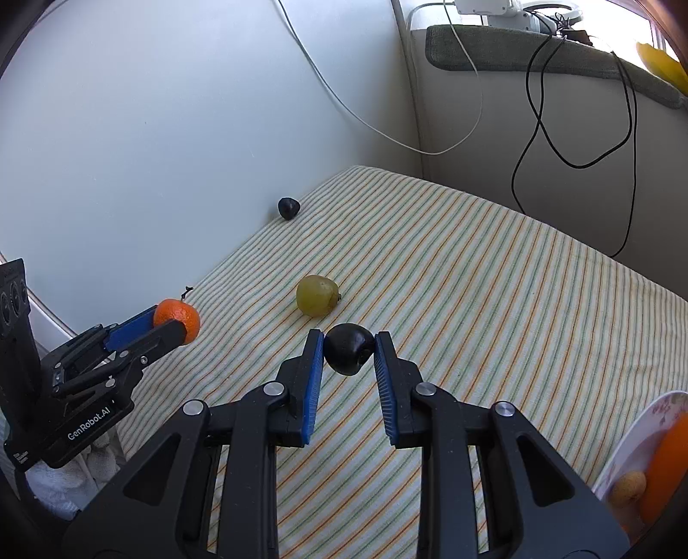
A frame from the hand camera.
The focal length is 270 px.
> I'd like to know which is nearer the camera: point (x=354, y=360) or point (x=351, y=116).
The closer one is point (x=354, y=360).
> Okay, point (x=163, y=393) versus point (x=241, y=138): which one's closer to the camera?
The nearer one is point (x=163, y=393).
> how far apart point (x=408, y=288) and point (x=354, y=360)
About 10.8 centimeters.
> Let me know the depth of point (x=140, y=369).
Maybe 11.4 centimeters.
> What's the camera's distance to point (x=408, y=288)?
Approximately 20.4 centimeters.
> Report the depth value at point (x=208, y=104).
Point (x=208, y=104) sits about 20.0 centimeters away.
